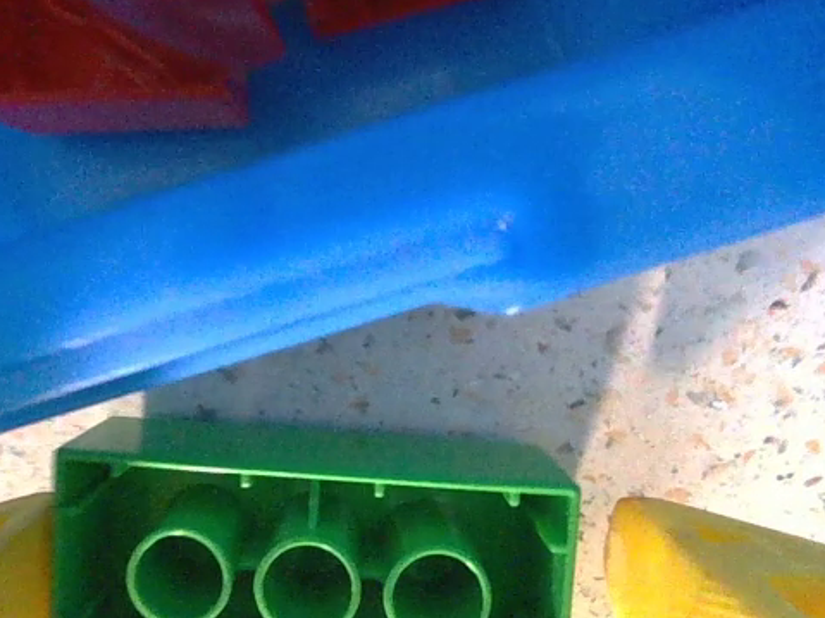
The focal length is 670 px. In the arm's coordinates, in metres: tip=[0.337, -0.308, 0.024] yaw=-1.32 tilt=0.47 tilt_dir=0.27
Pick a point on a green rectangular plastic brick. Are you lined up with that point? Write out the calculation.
Green rectangular plastic brick: pixel (302, 469)
Going straight down, the gripper lands at: (343, 532)
Error right in the picture ≈ -0.005 m
Error up in the picture ≈ 0.012 m
Picture right, in the arm's axes = (cos(yaw), sin(yaw)) = (cos(-1.32), sin(-1.32)) = (0.248, -0.969)
Picture up, in the arm's axes = (-sin(yaw), cos(yaw)) = (0.969, 0.248)
Move = error right × picture right + error up × picture up = -0.005 × (0.248, -0.969) + 0.012 × (0.969, 0.248) = (0.010, 0.008) m
New position = tip + move = (0.337, -0.308) + (0.010, 0.008) = (0.347, -0.300) m
Distance to move = √(0.010² + 0.008²) = 0.013 m
Lined up (within 0.02 m)? 0.013 < 0.02, so yes
